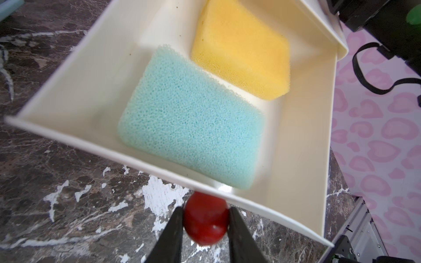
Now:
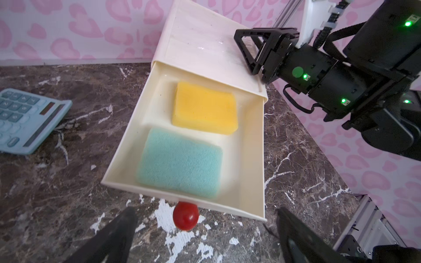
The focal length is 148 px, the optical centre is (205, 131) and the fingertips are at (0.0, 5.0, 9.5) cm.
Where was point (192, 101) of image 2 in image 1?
[231, 27]
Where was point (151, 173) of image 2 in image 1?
[151, 128]
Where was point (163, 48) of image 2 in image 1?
out of view
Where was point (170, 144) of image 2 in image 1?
[191, 85]
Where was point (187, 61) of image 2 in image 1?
out of view
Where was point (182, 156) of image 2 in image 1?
[207, 112]
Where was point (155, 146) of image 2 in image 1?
[163, 80]
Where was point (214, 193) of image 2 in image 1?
[247, 182]
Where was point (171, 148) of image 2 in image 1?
[191, 94]
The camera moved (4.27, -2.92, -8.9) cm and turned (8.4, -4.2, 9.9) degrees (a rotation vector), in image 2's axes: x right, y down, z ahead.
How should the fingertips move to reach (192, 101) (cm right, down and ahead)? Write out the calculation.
Same point in image 1: (231, 27)
Lens distortion: small
Corrected for the turn = (231, 27) rotated by (-8.4, 4.2, -9.9) degrees = (224, 52)
Parallax in y = 52 - 101 = -49 px
Pixels from centre = 52 - 131 = -79 px
Depth = (focal length * move down - pixels from centre * move ahead) / parallax = (148 * (-2.92) - (-79) * (-8.9)) / (-49) = (-432.16 - 703.1) / (-49) = -1135.26 / (-49) = 23.2 cm
Right of the camera: about -2.0 cm
Down from the camera: about -4.3 cm
From the fingertips = (right, down, depth) - fingertips = (-2.0, -4.3, 23.2) - (0.0, 5.0, 9.5) = (-2.0, -9.3, 13.7) cm
Between the fingers? no
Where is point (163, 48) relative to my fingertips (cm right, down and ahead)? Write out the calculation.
Same point in image 1: out of view, so can't triangulate
Depth: about 21.1 cm
Right of the camera: about -6.1 cm
Down from the camera: about -11.0 cm
From the fingertips = (right, down, depth) - fingertips = (-6.1, -11.0, 21.1) - (0.0, 5.0, 9.5) = (-6.1, -16.0, 11.6) cm
Between the fingers? no
